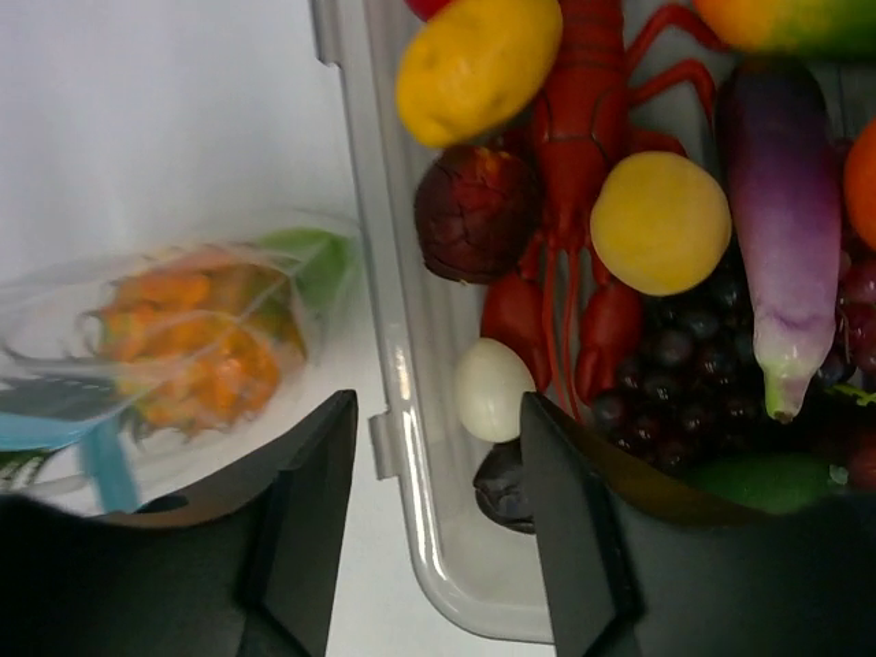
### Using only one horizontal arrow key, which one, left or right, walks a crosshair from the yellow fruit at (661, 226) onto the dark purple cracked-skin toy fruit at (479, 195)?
left

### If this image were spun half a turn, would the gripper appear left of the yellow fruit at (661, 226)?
no

